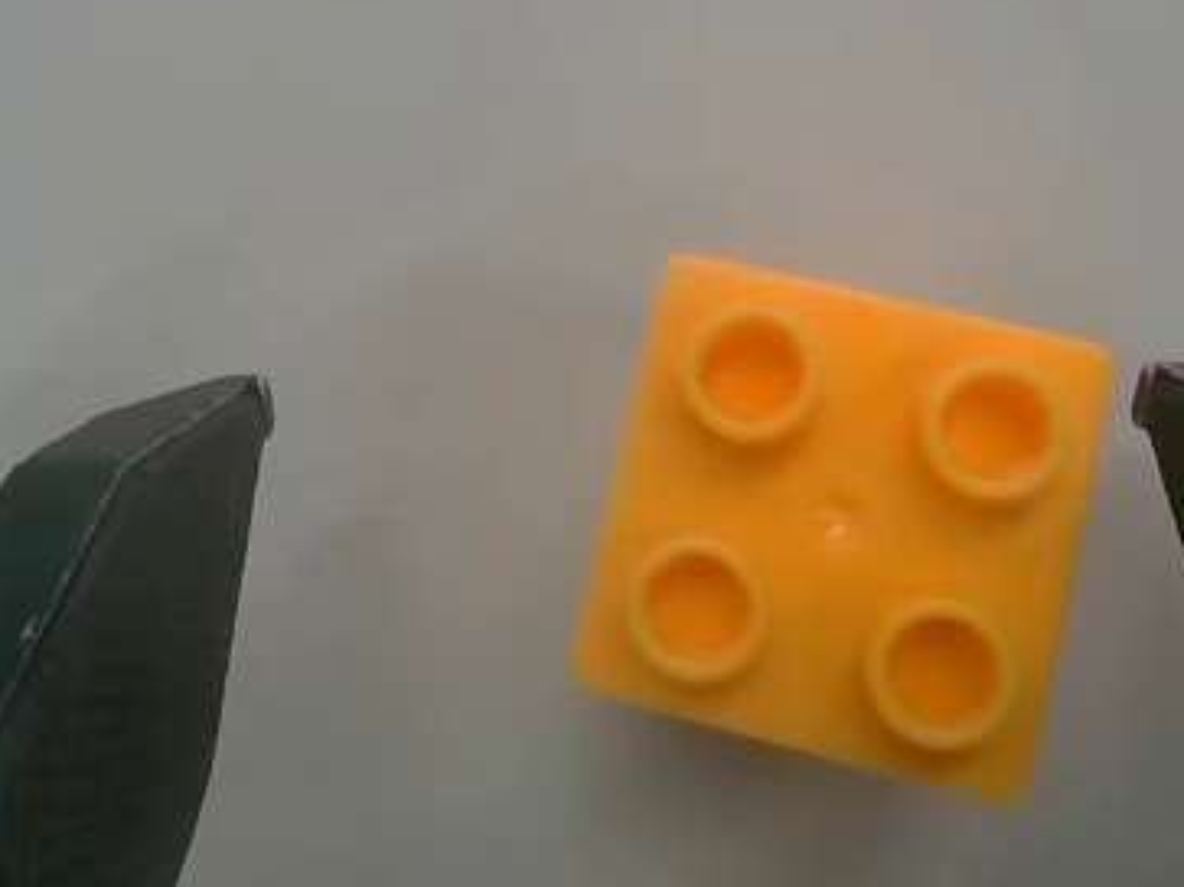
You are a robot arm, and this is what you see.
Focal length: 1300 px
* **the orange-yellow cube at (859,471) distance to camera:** 0.096m.
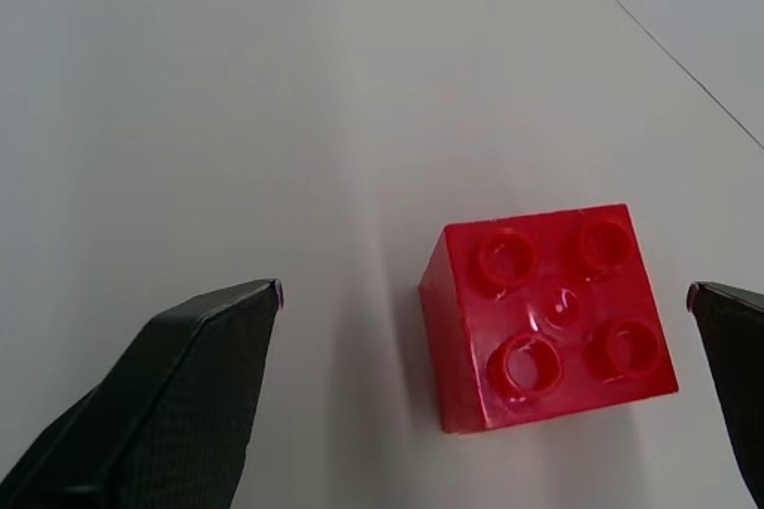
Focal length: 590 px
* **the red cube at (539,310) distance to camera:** 0.097m.
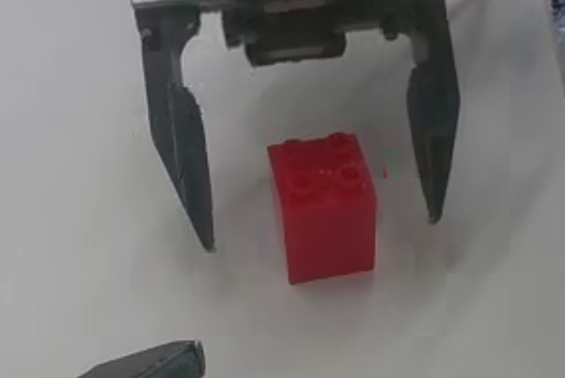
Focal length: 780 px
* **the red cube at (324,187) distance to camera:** 0.243m.
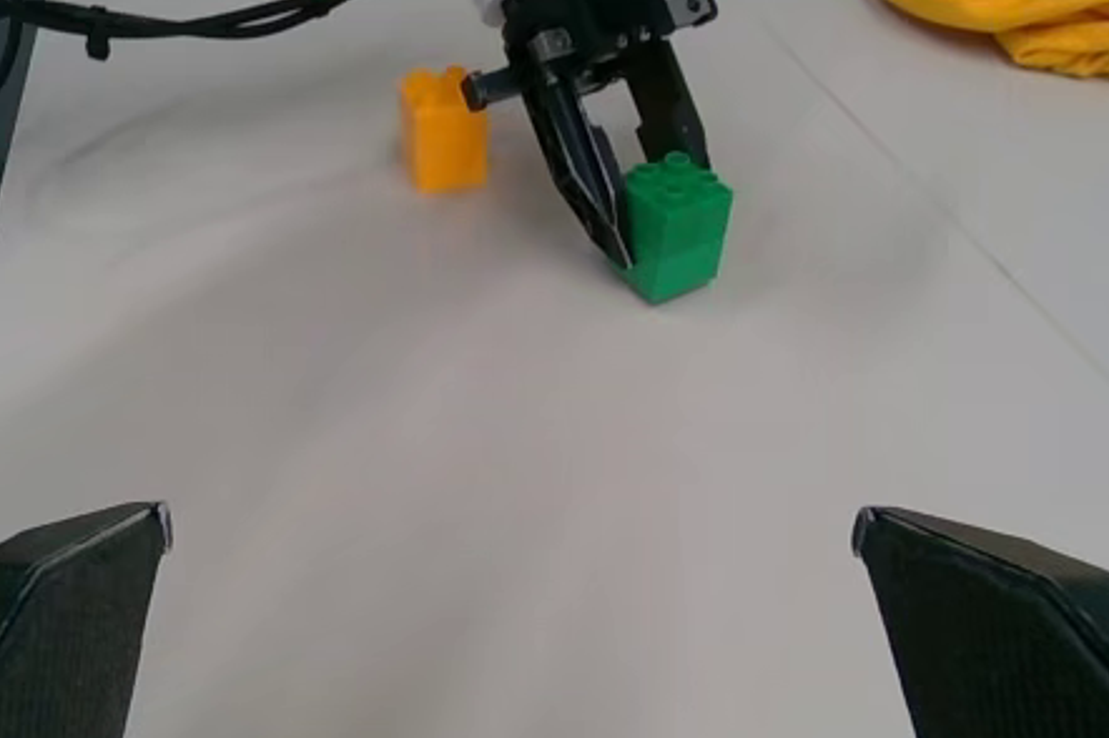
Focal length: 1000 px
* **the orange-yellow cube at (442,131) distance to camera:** 0.396m.
